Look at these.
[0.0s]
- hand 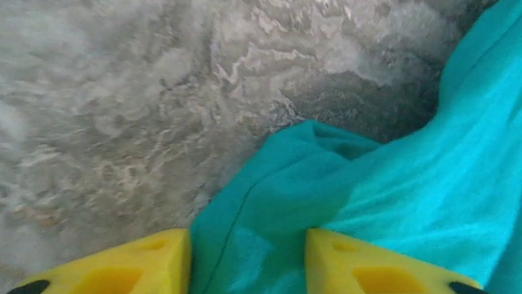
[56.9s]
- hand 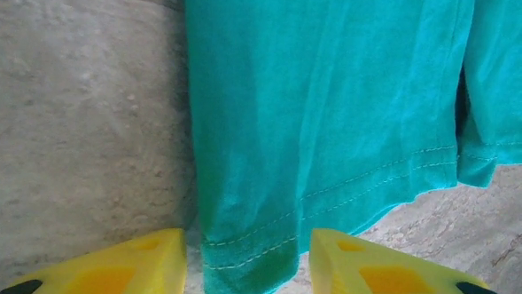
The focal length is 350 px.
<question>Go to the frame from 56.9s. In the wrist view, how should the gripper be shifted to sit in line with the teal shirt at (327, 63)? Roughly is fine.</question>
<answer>2 cm right and 4 cm up.</answer>
